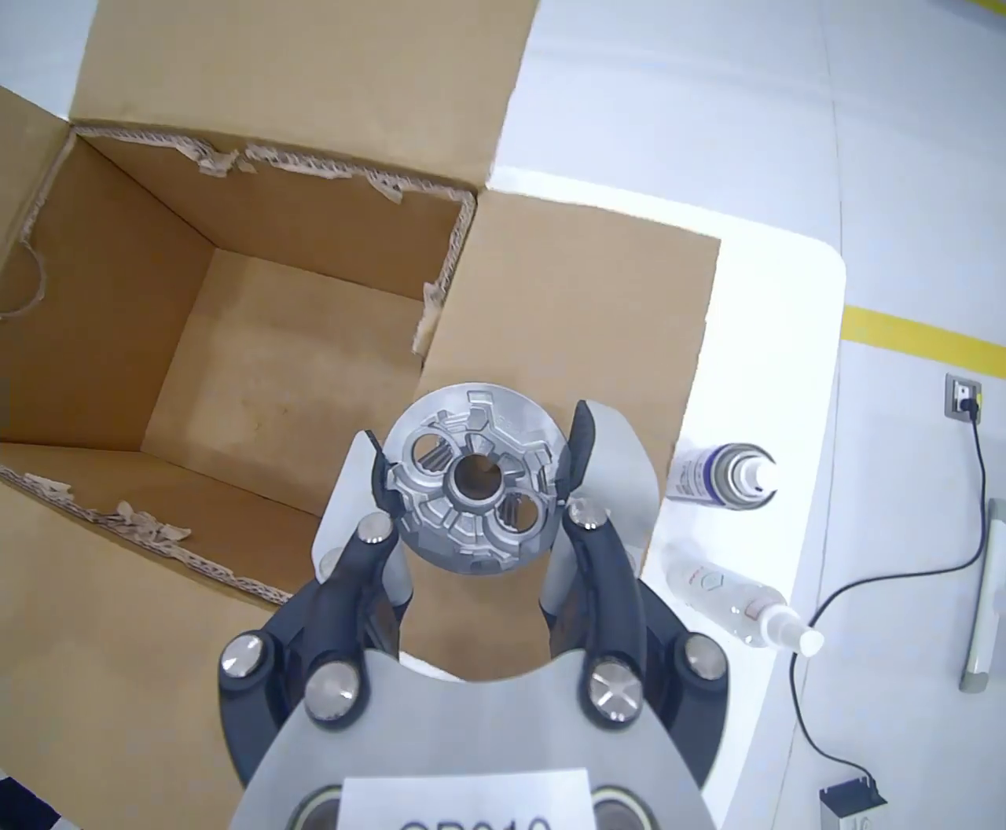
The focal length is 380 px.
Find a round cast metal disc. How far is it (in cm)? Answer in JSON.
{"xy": [477, 488], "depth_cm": 11.4}
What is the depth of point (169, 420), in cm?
35.7
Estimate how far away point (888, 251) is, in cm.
93.0
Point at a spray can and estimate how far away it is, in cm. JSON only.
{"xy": [724, 477], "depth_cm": 23.0}
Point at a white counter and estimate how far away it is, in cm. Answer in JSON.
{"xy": [761, 352], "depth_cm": 33.1}
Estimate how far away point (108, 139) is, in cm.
23.3
